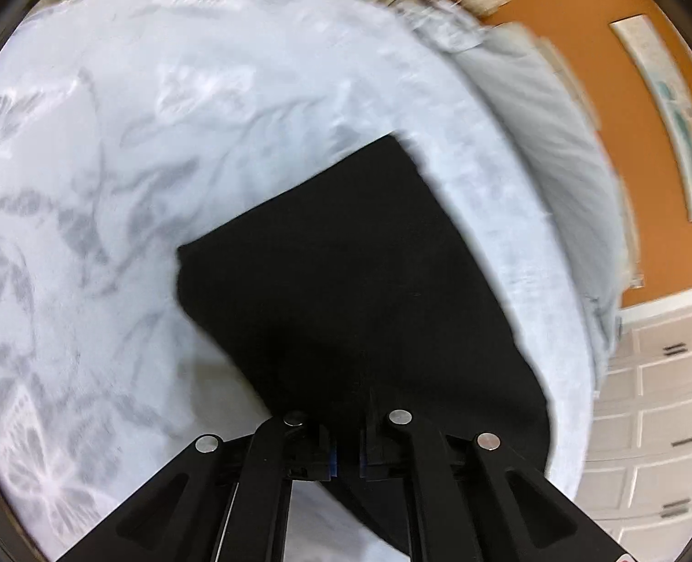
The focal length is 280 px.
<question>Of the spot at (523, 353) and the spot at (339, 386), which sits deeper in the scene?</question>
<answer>the spot at (523, 353)</answer>
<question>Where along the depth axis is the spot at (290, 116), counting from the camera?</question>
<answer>16.4 cm</answer>
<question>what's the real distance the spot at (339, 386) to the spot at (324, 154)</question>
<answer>14.1 cm</answer>
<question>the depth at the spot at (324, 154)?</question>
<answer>17.3 cm</answer>
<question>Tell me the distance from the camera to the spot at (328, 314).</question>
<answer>14.4 cm</answer>
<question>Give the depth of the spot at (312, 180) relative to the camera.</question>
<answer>16.1 cm</answer>
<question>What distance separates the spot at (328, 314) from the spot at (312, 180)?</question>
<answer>7.9 cm</answer>
